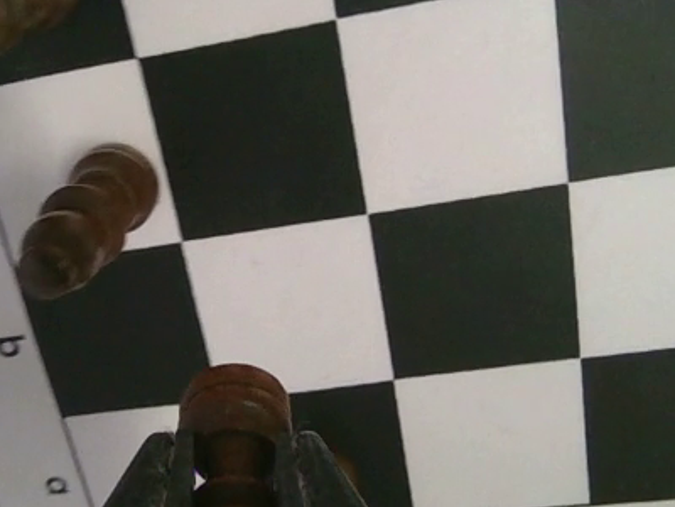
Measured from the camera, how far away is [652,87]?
137 millimetres

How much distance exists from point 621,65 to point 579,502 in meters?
0.094

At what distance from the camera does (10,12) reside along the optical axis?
95 millimetres

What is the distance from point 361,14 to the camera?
129mm

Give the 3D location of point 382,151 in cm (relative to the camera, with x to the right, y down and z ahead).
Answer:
(0.8, -1.9, 13.9)

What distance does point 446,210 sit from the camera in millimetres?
144

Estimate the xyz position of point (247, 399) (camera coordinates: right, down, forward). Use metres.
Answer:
(-0.013, 0.020, 0.101)

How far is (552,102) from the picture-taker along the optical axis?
137mm

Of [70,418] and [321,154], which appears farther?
[70,418]

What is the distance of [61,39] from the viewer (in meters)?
0.128

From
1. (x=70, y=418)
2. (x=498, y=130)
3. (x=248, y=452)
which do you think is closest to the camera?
(x=248, y=452)

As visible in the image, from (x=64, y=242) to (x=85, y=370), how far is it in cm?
6.0

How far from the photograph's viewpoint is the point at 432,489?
16.9 cm

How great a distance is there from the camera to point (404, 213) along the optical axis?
0.144 m

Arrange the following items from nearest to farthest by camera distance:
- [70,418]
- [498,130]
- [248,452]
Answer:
1. [248,452]
2. [498,130]
3. [70,418]

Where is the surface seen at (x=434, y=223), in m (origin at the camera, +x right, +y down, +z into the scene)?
(0.018, -0.006, 0.145)

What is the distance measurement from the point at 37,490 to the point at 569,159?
0.137m

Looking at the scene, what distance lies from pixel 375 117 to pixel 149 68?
43mm

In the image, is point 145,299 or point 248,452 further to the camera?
point 145,299

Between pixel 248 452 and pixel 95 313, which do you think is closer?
pixel 248 452

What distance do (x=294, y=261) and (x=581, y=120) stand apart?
0.192 ft

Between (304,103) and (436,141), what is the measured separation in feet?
0.083

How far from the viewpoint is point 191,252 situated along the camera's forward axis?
0.145 meters
